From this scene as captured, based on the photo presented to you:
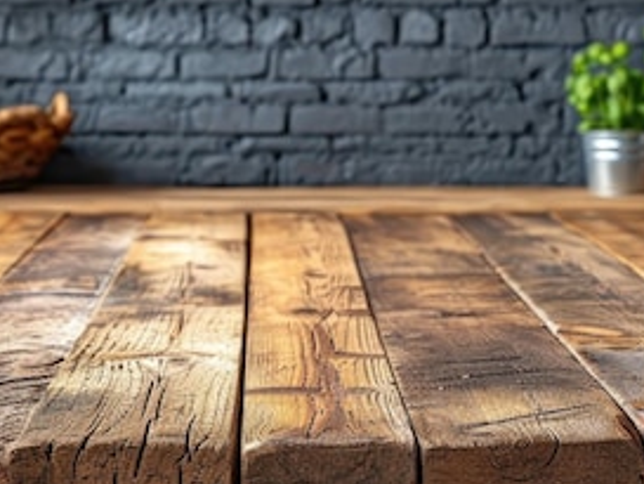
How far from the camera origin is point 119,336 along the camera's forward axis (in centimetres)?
168

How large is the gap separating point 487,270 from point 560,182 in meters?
1.62

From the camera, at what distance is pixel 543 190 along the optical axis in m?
3.59

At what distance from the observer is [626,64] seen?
366 centimetres

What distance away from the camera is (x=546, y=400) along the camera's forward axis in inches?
53.8

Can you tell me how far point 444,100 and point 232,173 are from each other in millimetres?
524

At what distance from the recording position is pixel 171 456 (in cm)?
123

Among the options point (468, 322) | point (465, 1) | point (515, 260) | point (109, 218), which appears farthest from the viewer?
point (465, 1)

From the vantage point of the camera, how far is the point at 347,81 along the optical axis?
3.71m

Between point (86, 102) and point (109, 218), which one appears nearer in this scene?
point (109, 218)

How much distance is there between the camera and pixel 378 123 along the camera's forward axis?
3717 millimetres

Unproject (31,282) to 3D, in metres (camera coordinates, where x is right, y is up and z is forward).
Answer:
(-0.37, -0.05, 2.06)

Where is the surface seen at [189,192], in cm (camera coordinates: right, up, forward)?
(-29, 11, 354)

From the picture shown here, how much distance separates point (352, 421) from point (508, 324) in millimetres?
483

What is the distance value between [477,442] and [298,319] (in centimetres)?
58

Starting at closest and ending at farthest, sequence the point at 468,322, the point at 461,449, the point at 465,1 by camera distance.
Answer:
the point at 461,449 → the point at 468,322 → the point at 465,1

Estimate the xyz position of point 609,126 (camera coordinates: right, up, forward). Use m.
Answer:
(0.61, 0.24, 3.36)

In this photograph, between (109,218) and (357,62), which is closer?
(109,218)

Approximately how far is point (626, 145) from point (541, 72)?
437mm

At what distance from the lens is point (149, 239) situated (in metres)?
2.52

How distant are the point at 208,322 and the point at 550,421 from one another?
57cm

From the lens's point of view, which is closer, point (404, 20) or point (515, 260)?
point (515, 260)

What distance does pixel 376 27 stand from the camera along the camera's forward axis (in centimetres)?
369
